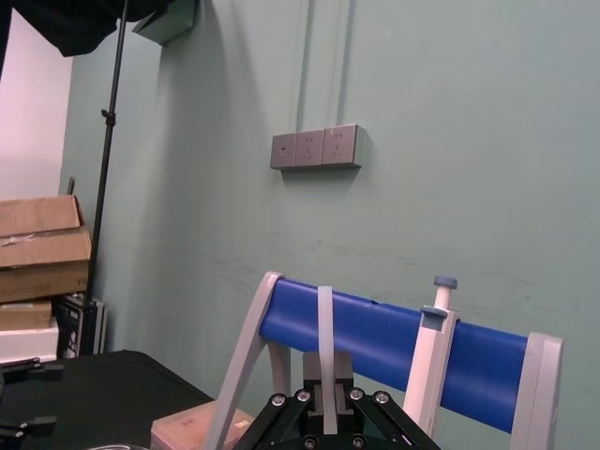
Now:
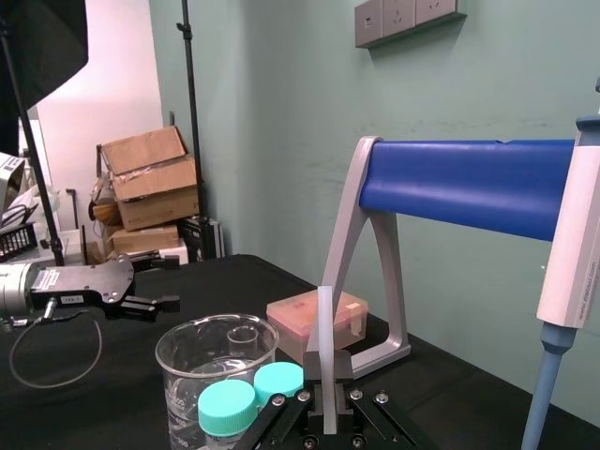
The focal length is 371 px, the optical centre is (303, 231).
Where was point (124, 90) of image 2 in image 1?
[20, 146]
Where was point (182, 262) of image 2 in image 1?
[49, 346]
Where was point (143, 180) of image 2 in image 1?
[22, 248]
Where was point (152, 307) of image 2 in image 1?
[20, 433]
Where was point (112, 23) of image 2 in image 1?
[24, 81]
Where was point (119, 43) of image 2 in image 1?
[27, 100]
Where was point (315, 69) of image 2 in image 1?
[231, 176]
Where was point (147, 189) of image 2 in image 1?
[24, 259]
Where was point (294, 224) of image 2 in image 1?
[190, 317]
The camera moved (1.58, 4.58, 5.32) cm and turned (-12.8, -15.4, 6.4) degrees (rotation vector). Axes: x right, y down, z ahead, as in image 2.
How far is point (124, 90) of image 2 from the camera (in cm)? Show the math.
Same point in image 1: (20, 146)
Lens distortion: small
With the camera's turn undone = (20, 146) rotated by (12.8, 15.4, -6.4) degrees = (131, 98)
Disparity in y = 98 - 90 = 8 px, too small to triangulate
Depth by eye ~ 241.6 cm
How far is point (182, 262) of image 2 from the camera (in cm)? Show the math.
Same point in image 1: (49, 346)
Lens distortion: small
With the camera's turn undone = (49, 346) rotated by (12.8, 15.4, -6.4) degrees = (190, 269)
Disparity in x = 190 - 182 = 8 px, too small to triangulate
Depth by eye ~ 176.5 cm
